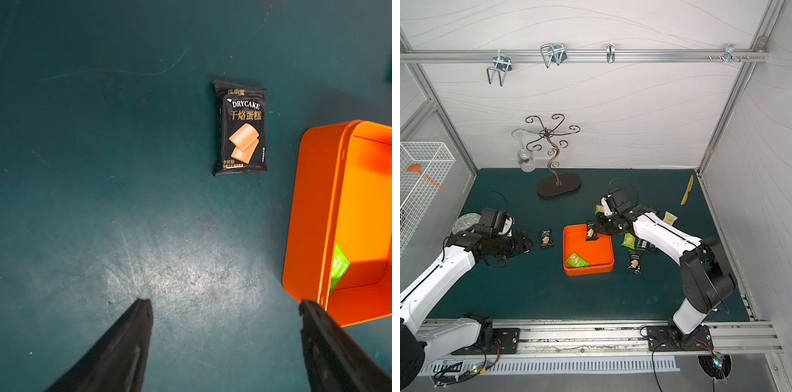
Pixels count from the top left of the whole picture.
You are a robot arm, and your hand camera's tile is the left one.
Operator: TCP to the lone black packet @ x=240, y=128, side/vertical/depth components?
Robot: right: 1.1 centimeters / up: 4.8 centimeters / forward: 12.9 centimeters
